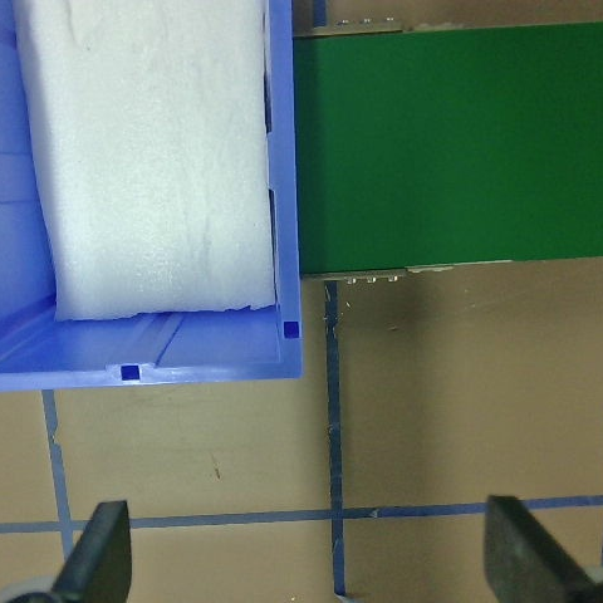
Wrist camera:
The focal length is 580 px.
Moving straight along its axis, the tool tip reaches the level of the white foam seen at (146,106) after 0.269 m.
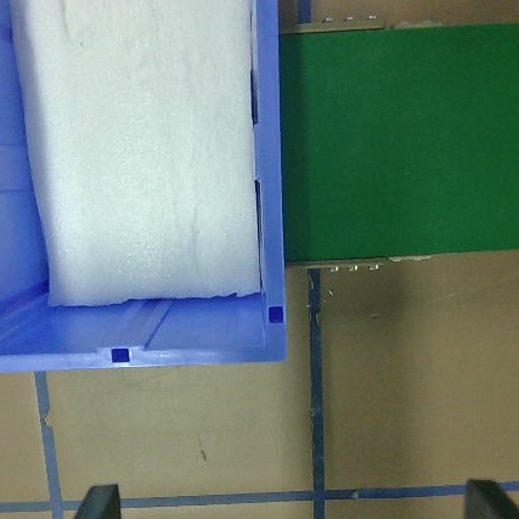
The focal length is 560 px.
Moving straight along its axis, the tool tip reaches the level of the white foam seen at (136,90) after 0.270 m.
